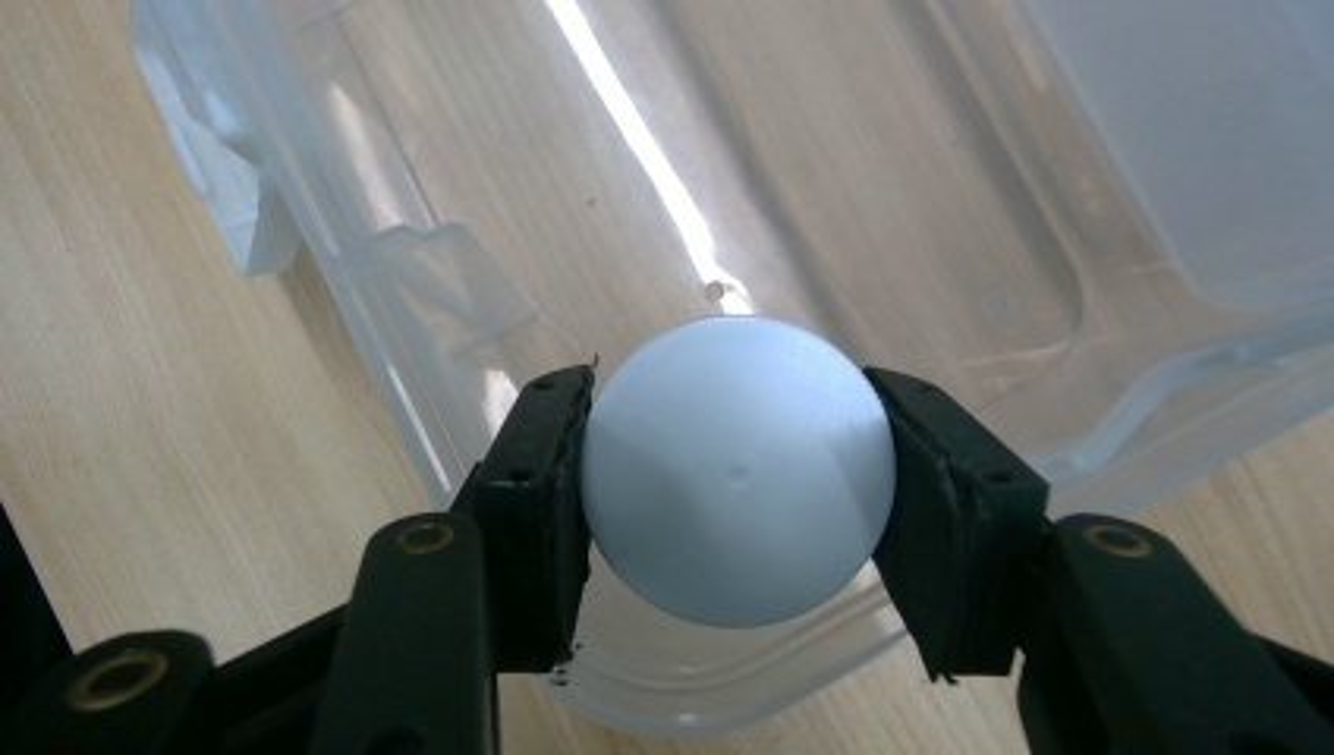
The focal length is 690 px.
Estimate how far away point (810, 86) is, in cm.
22.4
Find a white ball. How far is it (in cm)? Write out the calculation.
Location: (737, 445)
Edge pixels: (583, 471), (891, 471)
Size in the image = 891 - 583 = 308 px
Physical size ~ 3.9 cm
Distance from the camera = focal length * physical size / size in the image = 690 * 3.9 / 308 = 8.7 cm
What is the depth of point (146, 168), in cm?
21.7
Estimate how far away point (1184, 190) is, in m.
0.223
